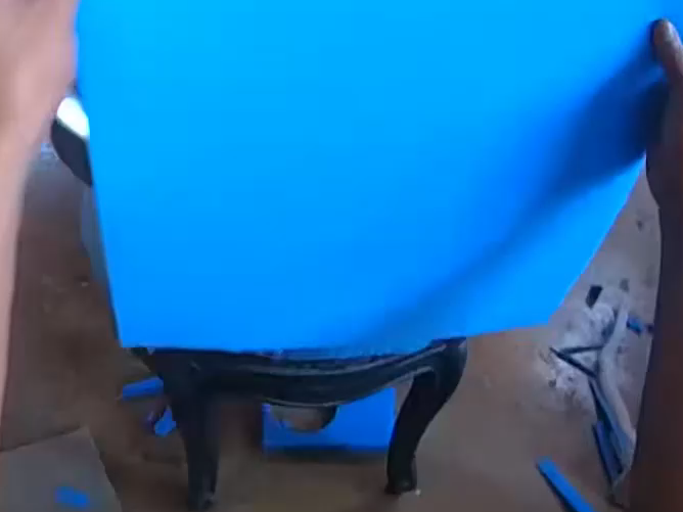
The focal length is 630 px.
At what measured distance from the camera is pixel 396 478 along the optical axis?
1001 millimetres

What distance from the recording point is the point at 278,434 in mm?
1068

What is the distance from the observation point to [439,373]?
0.812m

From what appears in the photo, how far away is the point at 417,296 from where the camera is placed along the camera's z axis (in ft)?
1.730

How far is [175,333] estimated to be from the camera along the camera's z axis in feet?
1.663

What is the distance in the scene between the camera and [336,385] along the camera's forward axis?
29.87 inches

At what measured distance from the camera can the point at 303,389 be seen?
0.751 m

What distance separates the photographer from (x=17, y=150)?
9.76 inches
